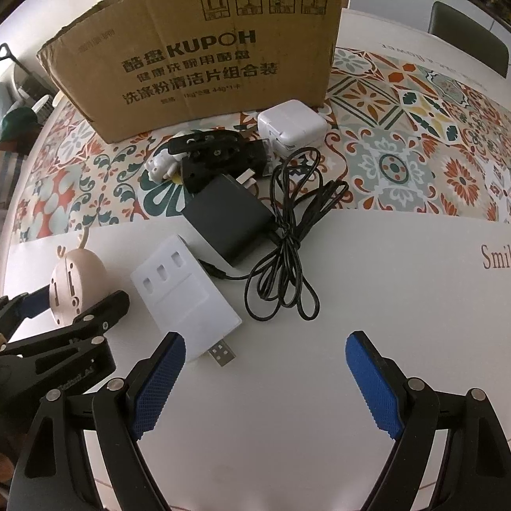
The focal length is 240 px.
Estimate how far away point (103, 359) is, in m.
0.092
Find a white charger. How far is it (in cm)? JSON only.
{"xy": [291, 125], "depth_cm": 15.7}
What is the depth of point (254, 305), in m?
0.160
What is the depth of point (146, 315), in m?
0.162
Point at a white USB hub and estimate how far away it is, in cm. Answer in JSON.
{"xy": [182, 293], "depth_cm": 14.7}
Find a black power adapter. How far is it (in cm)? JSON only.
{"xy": [230, 218], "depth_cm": 14.4}
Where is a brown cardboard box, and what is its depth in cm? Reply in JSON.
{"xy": [203, 66], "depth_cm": 13.3}
